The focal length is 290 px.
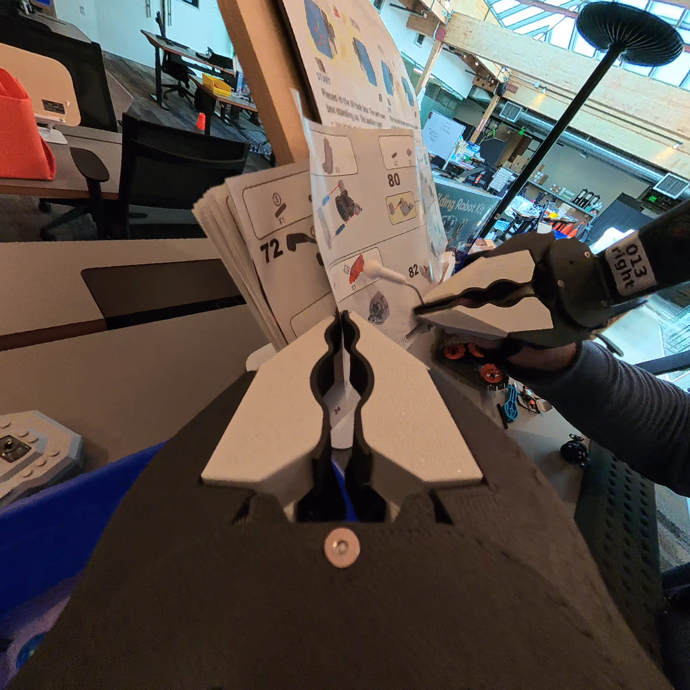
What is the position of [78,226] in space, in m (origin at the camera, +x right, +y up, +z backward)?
(-1.660, 0.739, -1.810)

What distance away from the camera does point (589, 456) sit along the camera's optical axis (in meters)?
0.480

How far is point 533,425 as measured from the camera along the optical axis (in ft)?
1.612

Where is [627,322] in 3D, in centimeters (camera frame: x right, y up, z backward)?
(429.5, 34.0, -443.8)

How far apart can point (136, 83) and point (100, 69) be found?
4283mm

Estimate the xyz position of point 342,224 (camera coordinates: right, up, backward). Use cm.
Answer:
(-0.1, 6.1, -14.8)

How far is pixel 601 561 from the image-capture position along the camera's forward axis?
32.6 cm

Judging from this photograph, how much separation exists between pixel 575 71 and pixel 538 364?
7.490 meters

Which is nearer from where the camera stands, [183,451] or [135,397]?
[183,451]

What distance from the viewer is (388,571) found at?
4.6 centimetres

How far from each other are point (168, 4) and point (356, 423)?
811.1 centimetres

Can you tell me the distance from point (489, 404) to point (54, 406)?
545 millimetres

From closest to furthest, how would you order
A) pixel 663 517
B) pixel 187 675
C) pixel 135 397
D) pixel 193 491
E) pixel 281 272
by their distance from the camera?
pixel 187 675 → pixel 193 491 → pixel 281 272 → pixel 135 397 → pixel 663 517

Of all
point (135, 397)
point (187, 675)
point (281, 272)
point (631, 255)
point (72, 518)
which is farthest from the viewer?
point (135, 397)

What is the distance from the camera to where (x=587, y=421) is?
0.345 meters

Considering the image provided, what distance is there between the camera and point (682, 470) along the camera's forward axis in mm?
338

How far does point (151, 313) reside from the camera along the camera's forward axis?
14.28 inches

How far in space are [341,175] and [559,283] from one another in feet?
0.591

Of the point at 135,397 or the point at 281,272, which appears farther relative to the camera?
the point at 135,397

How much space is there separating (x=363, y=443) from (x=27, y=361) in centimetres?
35.5

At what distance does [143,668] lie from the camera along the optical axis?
0.038 m

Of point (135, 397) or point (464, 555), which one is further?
point (135, 397)

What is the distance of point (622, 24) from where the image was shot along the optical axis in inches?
42.26
